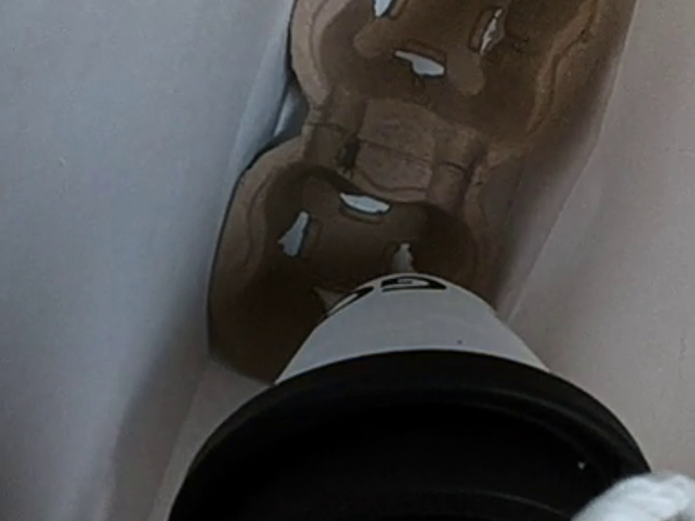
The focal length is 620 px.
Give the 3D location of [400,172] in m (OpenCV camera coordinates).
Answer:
(0.021, -0.036, 0.247)

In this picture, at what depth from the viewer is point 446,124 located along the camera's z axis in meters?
0.239

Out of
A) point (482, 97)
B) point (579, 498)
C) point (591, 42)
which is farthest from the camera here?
point (482, 97)

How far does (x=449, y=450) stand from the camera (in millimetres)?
75

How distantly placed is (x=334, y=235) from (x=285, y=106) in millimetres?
58

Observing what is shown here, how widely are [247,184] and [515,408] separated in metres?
0.182

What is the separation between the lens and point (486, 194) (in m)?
0.247

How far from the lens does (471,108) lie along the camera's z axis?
0.782 feet

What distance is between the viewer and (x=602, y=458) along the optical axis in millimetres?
82

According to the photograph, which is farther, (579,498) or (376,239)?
(376,239)

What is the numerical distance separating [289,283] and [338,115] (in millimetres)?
75

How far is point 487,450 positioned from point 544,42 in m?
0.192

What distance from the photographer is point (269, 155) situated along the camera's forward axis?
24.3 centimetres

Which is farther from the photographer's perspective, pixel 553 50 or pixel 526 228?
pixel 526 228

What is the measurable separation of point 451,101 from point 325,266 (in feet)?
0.285

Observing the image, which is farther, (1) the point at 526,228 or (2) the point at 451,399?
(1) the point at 526,228

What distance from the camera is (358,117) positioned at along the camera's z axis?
0.241 meters

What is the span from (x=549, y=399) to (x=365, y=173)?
17.8 cm

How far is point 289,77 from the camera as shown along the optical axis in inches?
9.64

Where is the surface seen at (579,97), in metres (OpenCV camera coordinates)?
(0.090, -0.065, 0.227)

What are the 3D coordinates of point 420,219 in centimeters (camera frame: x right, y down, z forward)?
(3.0, -1.7, 25.4)

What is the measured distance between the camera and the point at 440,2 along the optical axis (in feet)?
0.747

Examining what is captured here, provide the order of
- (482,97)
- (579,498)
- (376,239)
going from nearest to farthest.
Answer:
(579,498) < (482,97) < (376,239)
